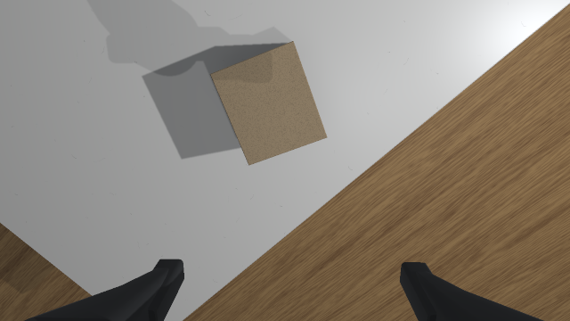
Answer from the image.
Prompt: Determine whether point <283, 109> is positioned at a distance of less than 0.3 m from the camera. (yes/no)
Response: No

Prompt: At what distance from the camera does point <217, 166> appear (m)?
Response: 0.540 m

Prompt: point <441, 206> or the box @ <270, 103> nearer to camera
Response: The box @ <270, 103>

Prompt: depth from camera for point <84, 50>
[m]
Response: 0.495 m

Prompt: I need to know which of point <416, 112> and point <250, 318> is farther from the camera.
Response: Point <250, 318>

